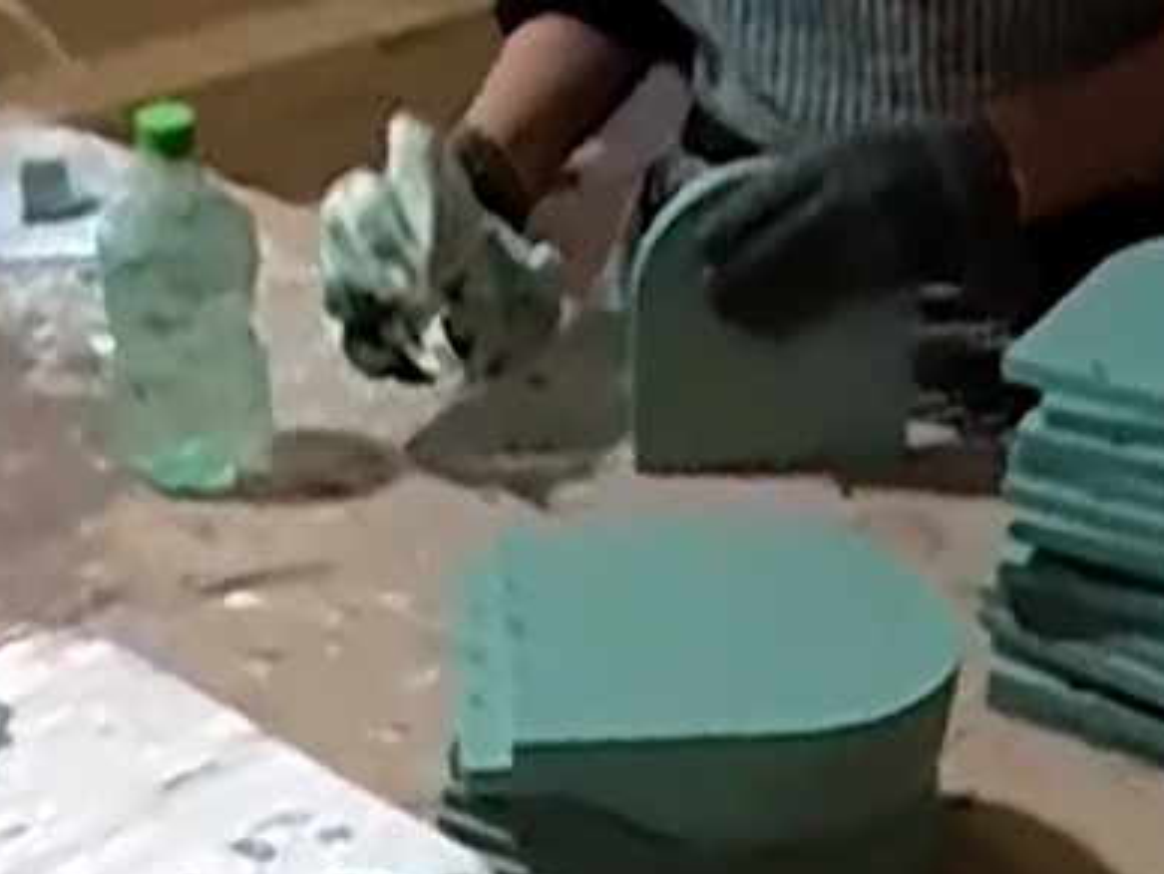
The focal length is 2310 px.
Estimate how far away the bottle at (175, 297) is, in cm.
114.5
